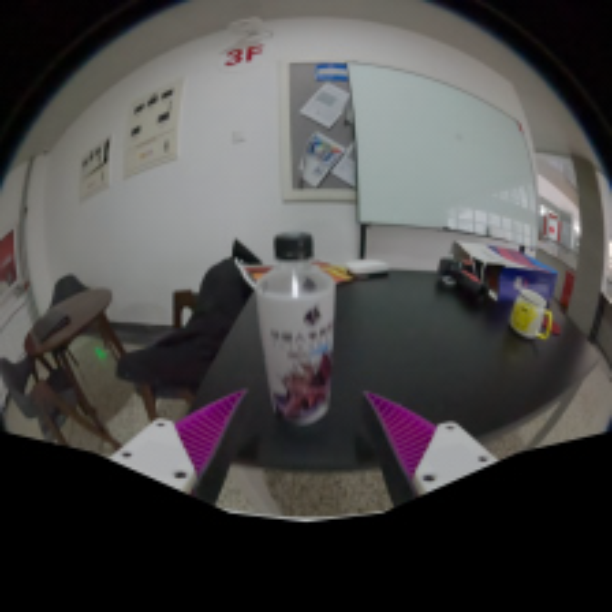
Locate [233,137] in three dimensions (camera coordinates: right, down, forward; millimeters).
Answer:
(-447, -1027, 1148)

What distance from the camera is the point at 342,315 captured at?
45.8cm

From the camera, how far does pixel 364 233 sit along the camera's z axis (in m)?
1.075

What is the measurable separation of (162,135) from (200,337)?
1523 mm

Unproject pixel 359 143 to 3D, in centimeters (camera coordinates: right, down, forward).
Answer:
(22.3, -68.3, 82.1)

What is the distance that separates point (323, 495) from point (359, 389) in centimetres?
81.6

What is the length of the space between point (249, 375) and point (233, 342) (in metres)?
0.089

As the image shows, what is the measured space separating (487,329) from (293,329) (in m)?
0.435

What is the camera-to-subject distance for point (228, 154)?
1.199 meters

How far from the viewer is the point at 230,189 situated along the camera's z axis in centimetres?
130.6

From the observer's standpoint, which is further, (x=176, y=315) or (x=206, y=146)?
(x=206, y=146)

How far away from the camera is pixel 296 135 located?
44.27 inches

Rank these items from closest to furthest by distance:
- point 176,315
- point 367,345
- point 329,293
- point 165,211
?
point 329,293 → point 367,345 → point 176,315 → point 165,211

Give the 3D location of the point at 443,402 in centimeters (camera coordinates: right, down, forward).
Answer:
(17.2, 12.2, 24.5)

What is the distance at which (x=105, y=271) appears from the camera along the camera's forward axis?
1590 mm

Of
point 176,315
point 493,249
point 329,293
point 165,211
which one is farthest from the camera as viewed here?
point 165,211

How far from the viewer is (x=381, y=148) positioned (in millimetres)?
822

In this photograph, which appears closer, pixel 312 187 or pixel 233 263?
pixel 233 263

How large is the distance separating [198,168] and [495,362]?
1693 millimetres

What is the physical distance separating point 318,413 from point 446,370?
0.668ft

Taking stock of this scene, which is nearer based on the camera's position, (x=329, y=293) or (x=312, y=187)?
(x=329, y=293)

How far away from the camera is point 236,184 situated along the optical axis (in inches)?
50.76

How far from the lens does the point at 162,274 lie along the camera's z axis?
1578 mm
